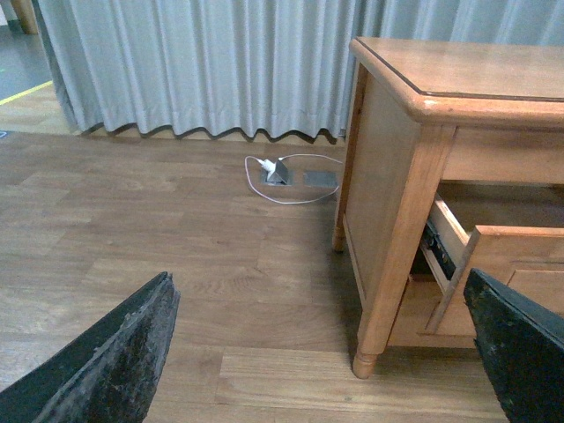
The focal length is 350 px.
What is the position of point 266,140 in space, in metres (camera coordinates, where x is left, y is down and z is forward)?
(0.069, -0.348, 1.615)

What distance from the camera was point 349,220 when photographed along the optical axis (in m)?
0.80

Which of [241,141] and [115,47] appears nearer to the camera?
[115,47]

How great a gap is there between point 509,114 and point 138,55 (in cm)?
133.4

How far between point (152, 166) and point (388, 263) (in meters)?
1.13

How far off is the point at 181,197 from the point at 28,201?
1.583 ft

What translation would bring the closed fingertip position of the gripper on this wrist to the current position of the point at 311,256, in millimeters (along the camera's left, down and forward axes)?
(-72, 85, 852)

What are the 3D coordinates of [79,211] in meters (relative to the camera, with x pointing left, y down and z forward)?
(0.628, -0.017, 1.086)

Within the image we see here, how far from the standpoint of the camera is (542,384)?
73 millimetres

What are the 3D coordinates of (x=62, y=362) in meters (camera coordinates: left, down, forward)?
(0.041, 0.027, 0.065)

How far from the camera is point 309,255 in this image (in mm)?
958

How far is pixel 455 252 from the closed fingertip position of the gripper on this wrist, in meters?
0.33

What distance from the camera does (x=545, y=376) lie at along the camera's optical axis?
72 millimetres

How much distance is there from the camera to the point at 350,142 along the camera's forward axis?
738 millimetres

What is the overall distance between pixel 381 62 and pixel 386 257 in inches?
10.33

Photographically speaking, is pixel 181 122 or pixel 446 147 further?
pixel 181 122

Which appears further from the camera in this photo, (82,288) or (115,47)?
(115,47)

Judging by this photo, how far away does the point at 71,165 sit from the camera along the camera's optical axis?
1.33 metres

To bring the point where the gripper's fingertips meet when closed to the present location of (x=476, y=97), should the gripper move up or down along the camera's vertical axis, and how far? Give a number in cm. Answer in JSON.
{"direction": "up", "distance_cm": 13.8}

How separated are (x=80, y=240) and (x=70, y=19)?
87.3 centimetres

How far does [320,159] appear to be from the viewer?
57.84 inches

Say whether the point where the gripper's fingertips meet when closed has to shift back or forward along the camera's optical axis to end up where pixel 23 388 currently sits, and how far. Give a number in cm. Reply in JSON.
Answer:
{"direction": "back", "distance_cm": 4.1}

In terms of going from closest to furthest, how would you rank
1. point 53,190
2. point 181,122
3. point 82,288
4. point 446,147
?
point 446,147 → point 82,288 → point 53,190 → point 181,122

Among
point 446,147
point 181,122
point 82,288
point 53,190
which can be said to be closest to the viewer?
point 446,147

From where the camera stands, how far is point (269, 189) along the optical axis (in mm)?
1247

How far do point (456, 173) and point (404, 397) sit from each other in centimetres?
43.5

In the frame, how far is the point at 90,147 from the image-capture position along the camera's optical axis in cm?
147.7
